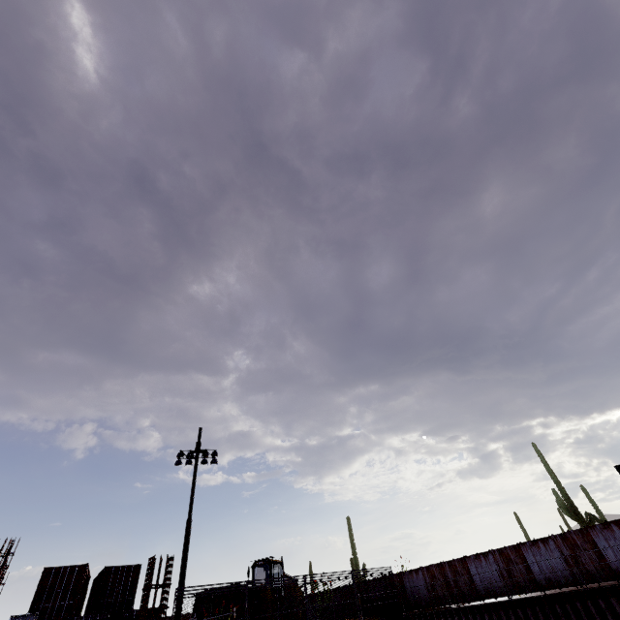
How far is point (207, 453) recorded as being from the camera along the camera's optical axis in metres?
22.2

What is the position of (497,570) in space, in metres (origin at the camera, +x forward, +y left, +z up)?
(19.64, -11.88, -16.48)

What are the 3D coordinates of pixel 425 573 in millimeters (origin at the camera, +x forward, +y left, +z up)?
(23016, -8595, -19527)

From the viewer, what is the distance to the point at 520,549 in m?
19.0

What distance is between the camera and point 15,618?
1661 centimetres

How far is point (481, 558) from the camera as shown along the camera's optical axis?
20.5 metres

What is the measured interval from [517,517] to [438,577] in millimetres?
28033

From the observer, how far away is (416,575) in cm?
2352

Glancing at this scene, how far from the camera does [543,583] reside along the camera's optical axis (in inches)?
698

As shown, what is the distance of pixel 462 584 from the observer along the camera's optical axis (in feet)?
68.6

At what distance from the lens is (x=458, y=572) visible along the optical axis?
70.0 feet

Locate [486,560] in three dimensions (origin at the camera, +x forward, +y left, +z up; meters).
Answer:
(20.25, -11.55, -16.36)

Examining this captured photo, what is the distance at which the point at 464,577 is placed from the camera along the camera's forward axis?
20.9 metres

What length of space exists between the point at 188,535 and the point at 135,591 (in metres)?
10.00

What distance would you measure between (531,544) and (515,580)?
2.36m

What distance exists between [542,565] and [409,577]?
10.1m

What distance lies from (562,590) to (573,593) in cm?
368
